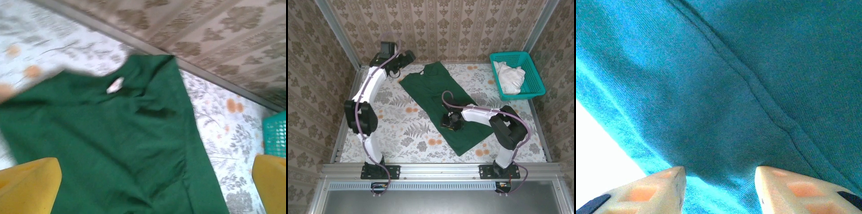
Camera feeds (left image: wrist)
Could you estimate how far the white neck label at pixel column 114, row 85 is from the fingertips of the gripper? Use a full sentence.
The straight-line distance between the gripper tips and the white neck label at pixel column 114, row 85 is 271 millimetres.
